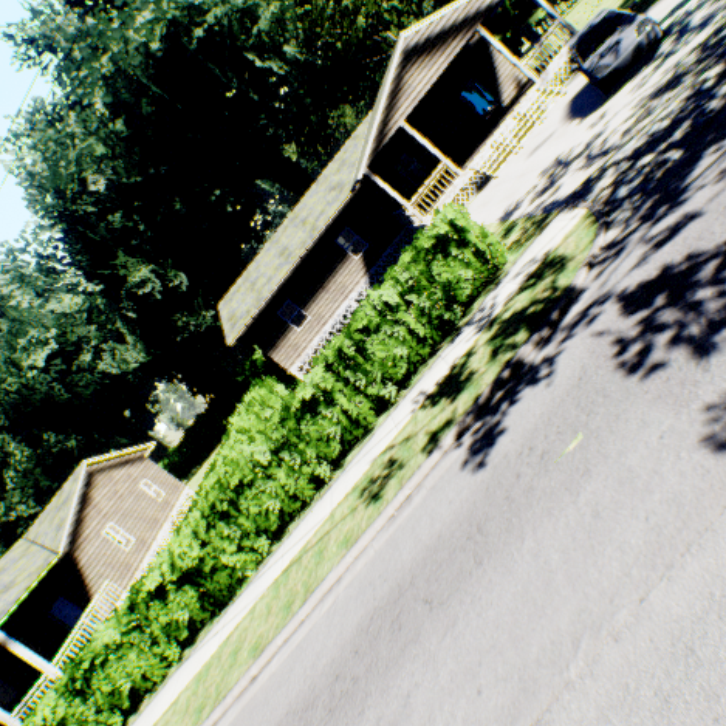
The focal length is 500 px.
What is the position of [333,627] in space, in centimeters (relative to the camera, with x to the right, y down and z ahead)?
(-48, 400, 806)

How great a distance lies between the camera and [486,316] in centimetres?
1072

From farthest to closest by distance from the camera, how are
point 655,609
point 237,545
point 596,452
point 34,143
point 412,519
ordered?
point 34,143, point 237,545, point 412,519, point 596,452, point 655,609

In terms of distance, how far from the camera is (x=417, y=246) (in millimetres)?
11607

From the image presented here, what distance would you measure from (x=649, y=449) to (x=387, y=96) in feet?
63.2

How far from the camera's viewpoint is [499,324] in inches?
389

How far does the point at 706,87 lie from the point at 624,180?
213 cm

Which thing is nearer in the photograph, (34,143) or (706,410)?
(706,410)

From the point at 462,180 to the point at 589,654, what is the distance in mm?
19785

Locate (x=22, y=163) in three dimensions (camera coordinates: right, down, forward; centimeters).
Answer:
(-3022, -1772, 4065)

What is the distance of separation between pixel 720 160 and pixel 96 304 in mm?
69136

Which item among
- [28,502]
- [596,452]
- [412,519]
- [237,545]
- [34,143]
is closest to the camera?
[596,452]

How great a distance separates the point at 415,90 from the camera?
20.0 m

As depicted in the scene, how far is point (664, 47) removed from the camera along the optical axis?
1276 cm

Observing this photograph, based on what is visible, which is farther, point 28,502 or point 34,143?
point 28,502

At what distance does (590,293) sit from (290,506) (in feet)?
28.7

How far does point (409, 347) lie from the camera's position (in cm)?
1198

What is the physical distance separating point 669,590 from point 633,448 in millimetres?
1508

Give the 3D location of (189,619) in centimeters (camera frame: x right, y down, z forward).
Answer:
(-452, 654, 1335)

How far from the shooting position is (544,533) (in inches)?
221

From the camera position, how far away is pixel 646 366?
5898mm

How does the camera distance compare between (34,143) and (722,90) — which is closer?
(722,90)

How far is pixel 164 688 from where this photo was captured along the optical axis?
500 inches
